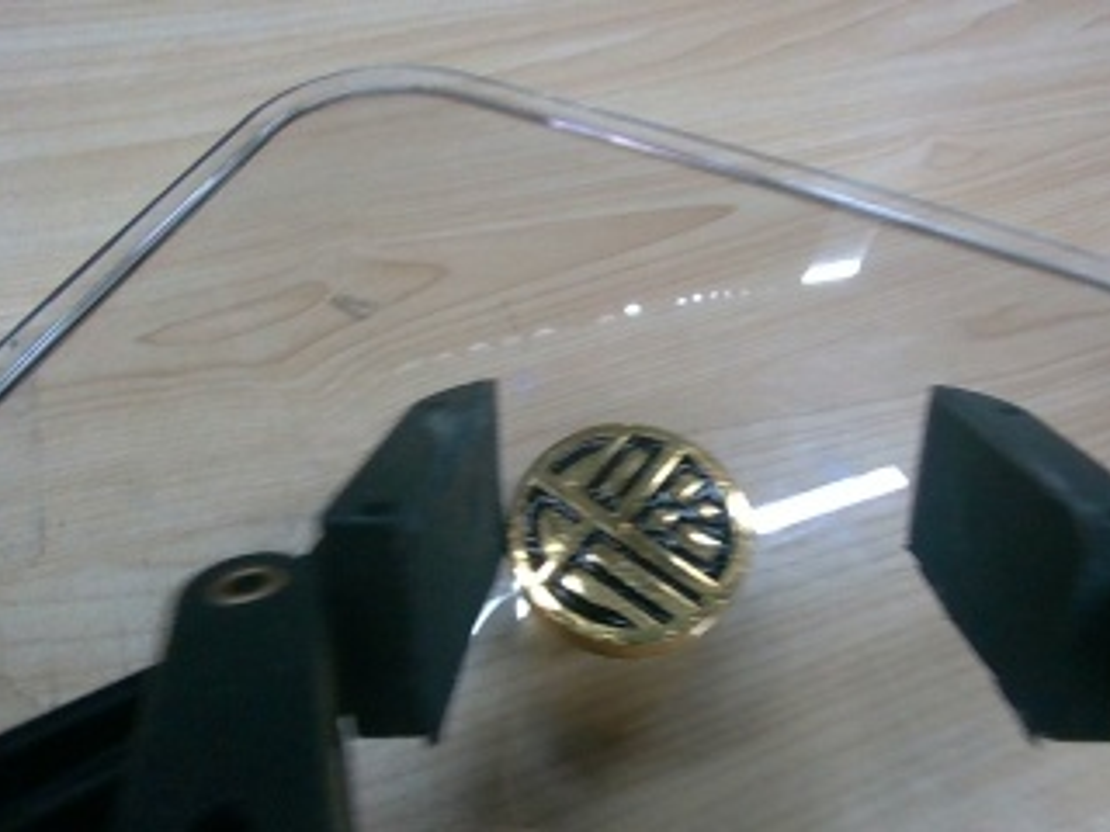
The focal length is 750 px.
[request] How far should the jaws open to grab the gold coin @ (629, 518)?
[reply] 3.2 cm.
